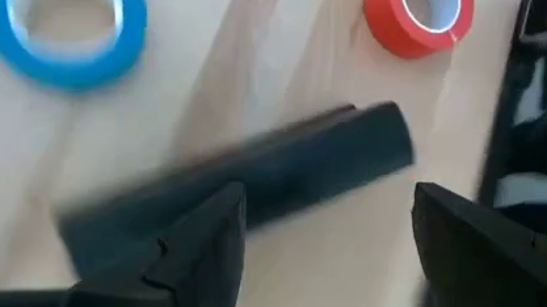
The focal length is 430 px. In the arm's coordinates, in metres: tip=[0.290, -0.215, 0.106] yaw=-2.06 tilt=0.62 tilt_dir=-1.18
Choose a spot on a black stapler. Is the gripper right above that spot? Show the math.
Black stapler: at (256, 176)
Spot straight below the gripper: (218, 185)
Error right in the image ≈ 0.004 m
Error up in the image ≈ 0.005 m
Image right, in the arm's axes = (cos(yaw), sin(yaw)) = (cos(-2.06), sin(-2.06)) = (-0.470, -0.883)
Image up, in the arm's axes = (-sin(yaw), cos(yaw)) = (0.883, -0.470)
Move = error right × image right + error up × image up = 0.004 × (-0.470, -0.883) + 0.005 × (0.883, -0.470) = (0.003, -0.006) m
Goal = tip + move = (0.290, -0.215) + (0.003, -0.006) = (0.293, -0.221) m
Distance to move = √(0.003² + (-0.006)²) = 0.007 m
Lined up (within 0.02 m)? 0.007 < 0.02, so yes
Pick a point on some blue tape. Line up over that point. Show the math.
Blue tape: at (62, 9)
Spot straight below the gripper: (218, 185)
Error right in the image ≈ -0.073 m
Error up in the image ≈ 0.079 m
Image right, in the arm's axes = (cos(yaw), sin(yaw)) = (cos(-2.06), sin(-2.06)) = (-0.470, -0.883)
Image up, in the arm's axes = (-sin(yaw), cos(yaw)) = (0.883, -0.470)
Move = error right × image right + error up × image up = -0.073 × (-0.470, -0.883) + 0.079 × (0.883, -0.470) = (0.104, 0.027) m
Goal = tip + move = (0.290, -0.215) + (0.104, 0.027) = (0.394, -0.188) m
Distance to move = √(0.104² + 0.027²) = 0.107 m
Already lined up (within 0.02 m)? 0.107 ≥ 0.02, so no
